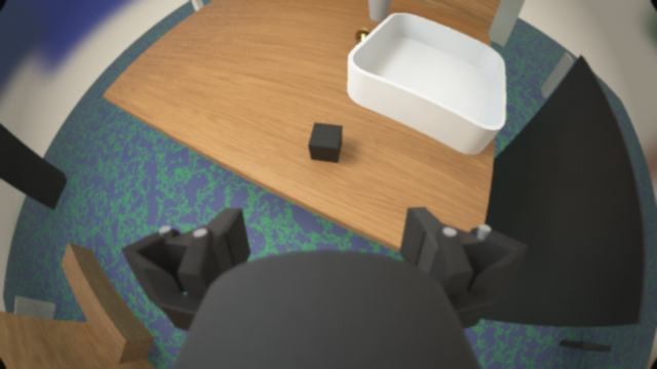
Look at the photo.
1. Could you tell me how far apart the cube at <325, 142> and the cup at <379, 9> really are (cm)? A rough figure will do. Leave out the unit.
46
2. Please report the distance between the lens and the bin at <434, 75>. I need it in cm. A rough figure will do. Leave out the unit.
40
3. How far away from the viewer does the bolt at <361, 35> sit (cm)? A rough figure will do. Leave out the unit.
43
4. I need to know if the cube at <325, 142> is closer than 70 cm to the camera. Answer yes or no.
yes
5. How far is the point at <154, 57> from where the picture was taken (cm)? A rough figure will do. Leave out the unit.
54
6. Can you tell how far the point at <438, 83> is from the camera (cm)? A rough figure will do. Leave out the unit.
39
